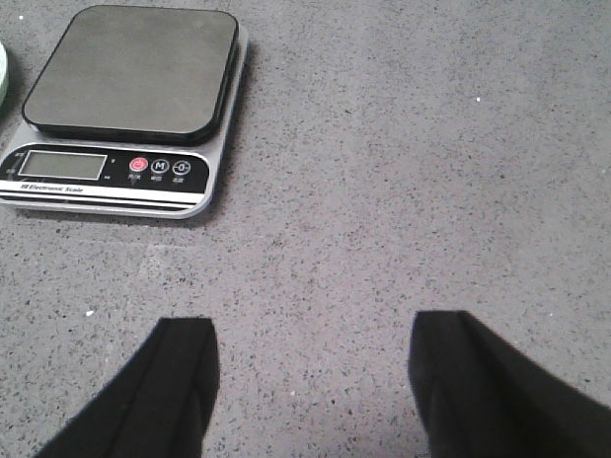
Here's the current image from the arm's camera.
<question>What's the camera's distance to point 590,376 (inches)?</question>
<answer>10.7</answer>
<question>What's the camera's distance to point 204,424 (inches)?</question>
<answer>4.0</answer>
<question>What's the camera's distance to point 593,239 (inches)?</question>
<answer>12.7</answer>
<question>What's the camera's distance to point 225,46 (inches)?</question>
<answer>14.8</answer>
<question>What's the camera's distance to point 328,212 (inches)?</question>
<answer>13.1</answer>
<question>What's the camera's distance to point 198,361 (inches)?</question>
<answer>3.7</answer>
